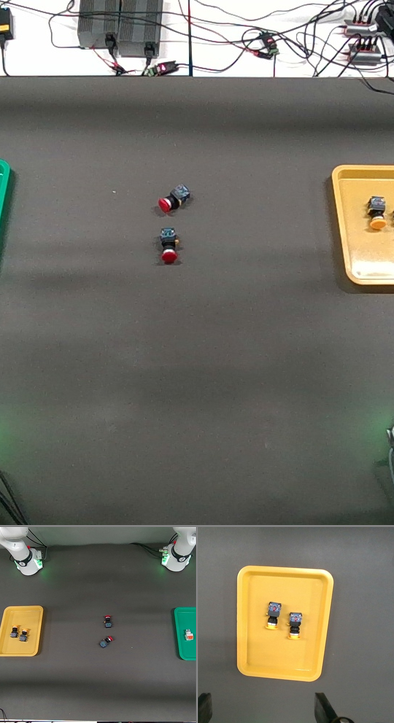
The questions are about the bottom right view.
**Can the hand, opened 200 millimetres, get around the tray at (252, 654)? True or false?**
false

**Camera distance of the tray at (252, 654)? In mm, please.**
The tray at (252, 654) appears at a camera distance of 579 millimetres.

